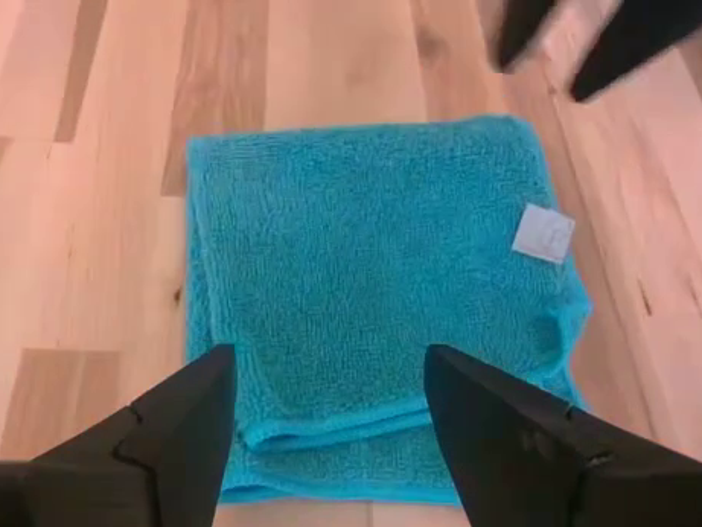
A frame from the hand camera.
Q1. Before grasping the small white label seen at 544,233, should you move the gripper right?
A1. yep

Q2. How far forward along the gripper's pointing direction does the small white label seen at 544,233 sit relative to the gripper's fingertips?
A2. 95 mm

